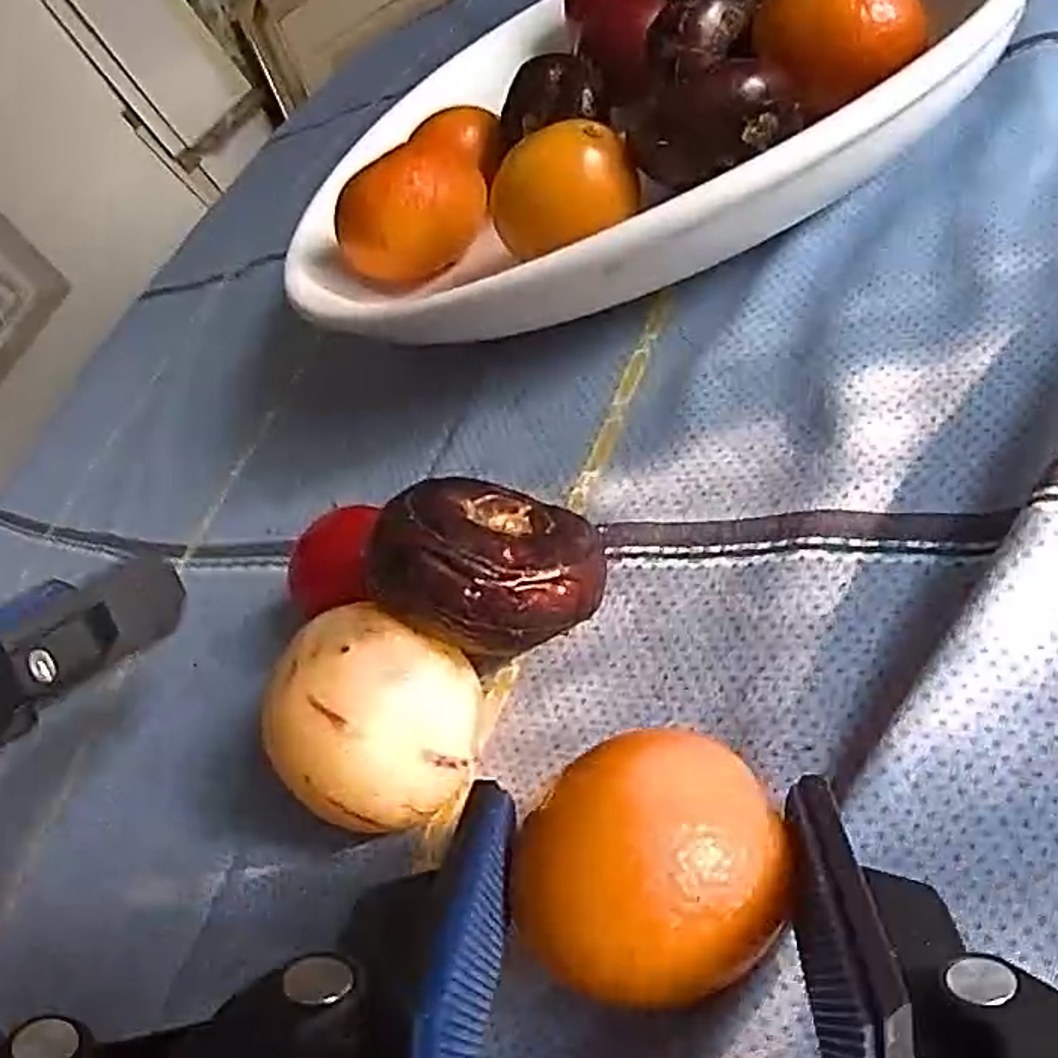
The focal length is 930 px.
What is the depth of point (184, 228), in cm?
129.5
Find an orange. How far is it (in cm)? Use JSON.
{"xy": [654, 886], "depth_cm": 10.2}
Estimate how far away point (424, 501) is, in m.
0.16
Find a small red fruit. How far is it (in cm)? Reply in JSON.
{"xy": [332, 556], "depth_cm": 18.8}
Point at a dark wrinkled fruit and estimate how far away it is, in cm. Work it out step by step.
Location: (486, 563)
Opposite edges: (386, 503), (579, 624)
Span in the image = √((579 - 386)² + (624 - 503)²) = 228 px
True span ≈ 4.1 cm
Depth = focal length · true span / span in the image = 930 · 4.1 / 228 = 16.7 cm
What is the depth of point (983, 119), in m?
0.20
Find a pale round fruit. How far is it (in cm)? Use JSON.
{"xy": [372, 735], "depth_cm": 14.7}
